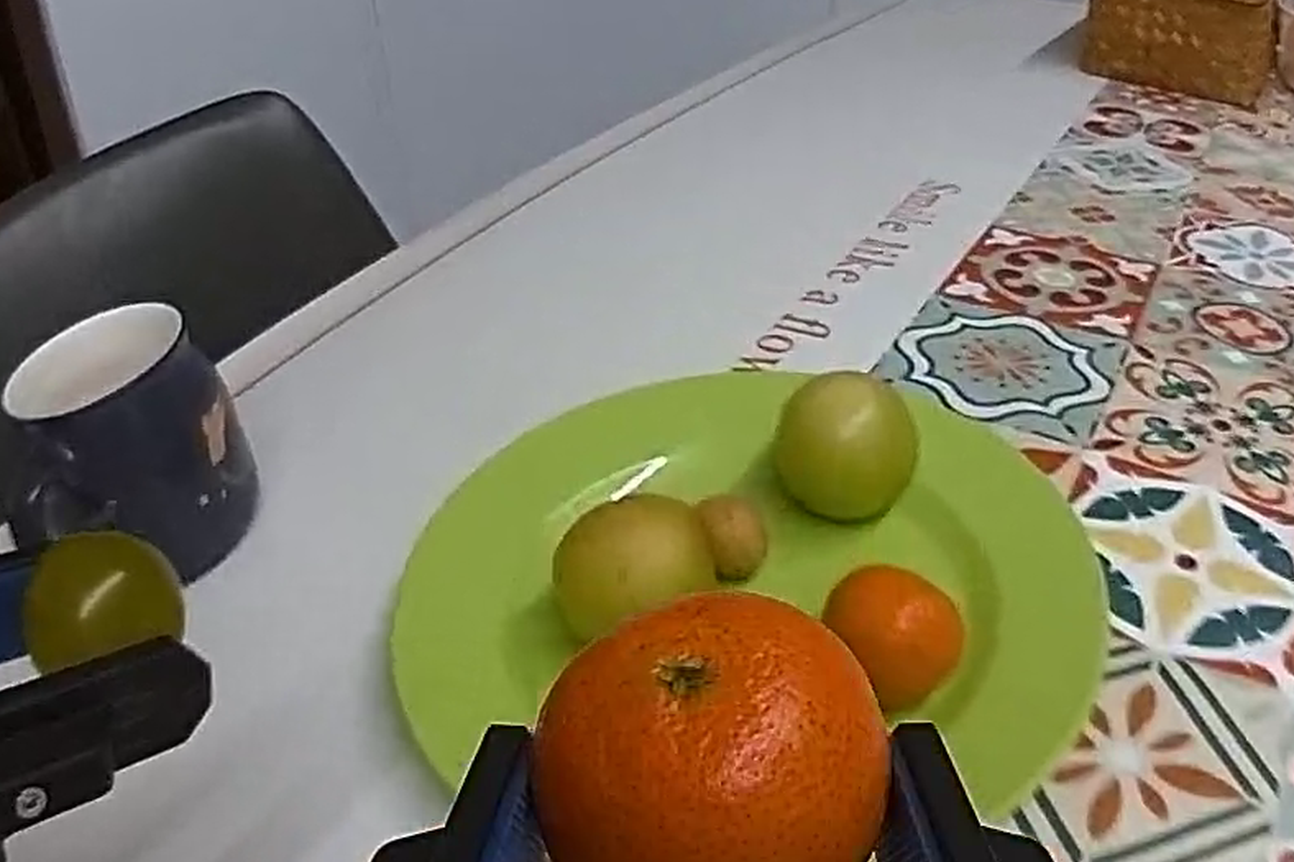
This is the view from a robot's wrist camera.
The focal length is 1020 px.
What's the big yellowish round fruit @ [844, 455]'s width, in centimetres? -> Something like 4.8 centimetres.
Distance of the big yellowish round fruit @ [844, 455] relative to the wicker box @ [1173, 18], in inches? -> Just about 24.8 inches.
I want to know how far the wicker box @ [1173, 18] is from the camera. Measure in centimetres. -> 70.9 centimetres from the camera.
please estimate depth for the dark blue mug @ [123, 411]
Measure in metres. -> That's 0.304 metres.
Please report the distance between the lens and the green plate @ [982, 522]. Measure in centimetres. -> About 32.8 centimetres.
